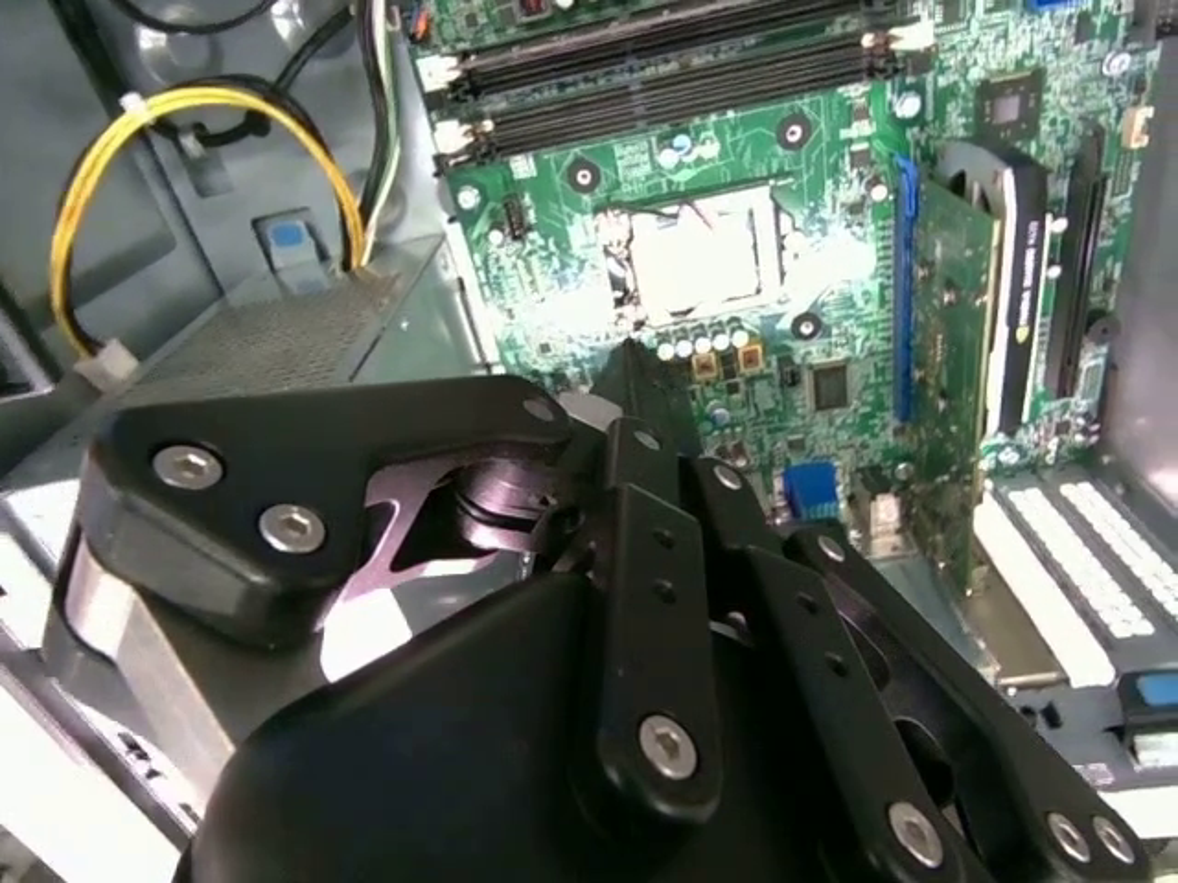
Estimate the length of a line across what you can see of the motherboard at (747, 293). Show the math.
Physical span ≈ 25.2 cm
Edges: (470, 293), (1116, 293)
Span in pixels = 1116 − 470 = 646 px
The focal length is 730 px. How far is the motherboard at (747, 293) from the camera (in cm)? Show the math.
Distance = focal length × physical span ÷ span in pixels = 730 × 25.2 ÷ 646 = 28.5 cm
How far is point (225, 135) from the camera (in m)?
0.266
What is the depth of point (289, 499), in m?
0.076
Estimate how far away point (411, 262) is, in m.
0.261
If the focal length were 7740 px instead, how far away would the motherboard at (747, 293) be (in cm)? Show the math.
Distance = focal length × physical span ÷ span in pixels = 7740 × 25.2 ÷ 646 = 301.9 cm
